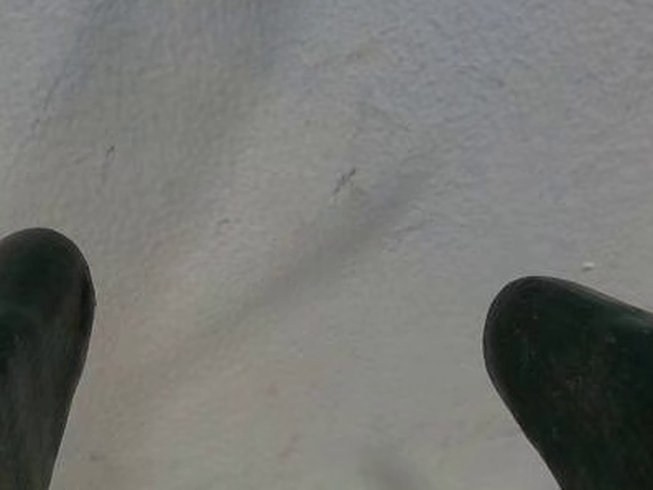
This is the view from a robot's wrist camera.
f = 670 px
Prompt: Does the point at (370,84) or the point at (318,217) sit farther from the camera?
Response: The point at (318,217)

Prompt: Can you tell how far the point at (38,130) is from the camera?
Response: 14.8 centimeters

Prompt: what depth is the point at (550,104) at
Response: 18.4 centimeters

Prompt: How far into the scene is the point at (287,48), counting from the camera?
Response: 15.3 centimeters

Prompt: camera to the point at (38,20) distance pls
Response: 13.3 centimeters

